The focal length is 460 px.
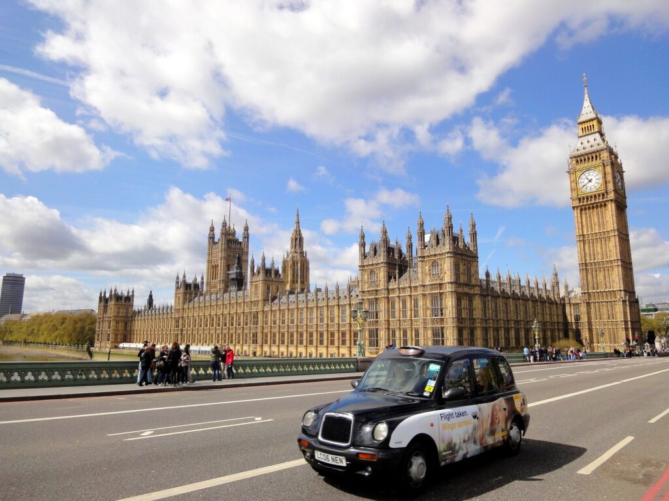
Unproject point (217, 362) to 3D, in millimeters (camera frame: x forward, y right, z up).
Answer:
(22797, -5831, -5603)

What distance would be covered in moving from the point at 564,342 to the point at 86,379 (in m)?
77.2

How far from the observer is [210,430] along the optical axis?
9.98 m

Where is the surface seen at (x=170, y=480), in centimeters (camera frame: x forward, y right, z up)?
(650, -233, -328)

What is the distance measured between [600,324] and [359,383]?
8473cm

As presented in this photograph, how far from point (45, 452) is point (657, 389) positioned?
22.0 m

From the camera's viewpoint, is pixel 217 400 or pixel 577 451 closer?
pixel 577 451

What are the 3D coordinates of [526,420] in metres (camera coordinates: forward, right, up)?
(8.50, 3.58, -3.17)

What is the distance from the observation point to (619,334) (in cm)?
7569

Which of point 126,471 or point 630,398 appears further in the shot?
point 630,398

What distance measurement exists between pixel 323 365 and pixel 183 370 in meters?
10.2

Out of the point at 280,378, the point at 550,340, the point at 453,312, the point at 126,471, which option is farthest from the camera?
the point at 550,340

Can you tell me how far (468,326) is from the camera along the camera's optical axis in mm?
57688

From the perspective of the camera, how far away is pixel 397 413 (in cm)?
621

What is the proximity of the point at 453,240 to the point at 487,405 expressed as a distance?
2062 inches

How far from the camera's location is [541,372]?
103ft

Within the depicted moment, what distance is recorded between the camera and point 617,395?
16.9m

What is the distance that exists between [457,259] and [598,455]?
2017 inches

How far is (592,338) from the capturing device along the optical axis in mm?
79438

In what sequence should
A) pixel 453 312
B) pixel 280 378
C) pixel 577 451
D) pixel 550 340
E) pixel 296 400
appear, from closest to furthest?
pixel 577 451, pixel 296 400, pixel 280 378, pixel 453 312, pixel 550 340

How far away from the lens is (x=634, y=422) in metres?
11.5

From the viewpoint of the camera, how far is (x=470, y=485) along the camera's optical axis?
6.46 meters

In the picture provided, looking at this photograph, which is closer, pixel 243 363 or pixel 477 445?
pixel 477 445
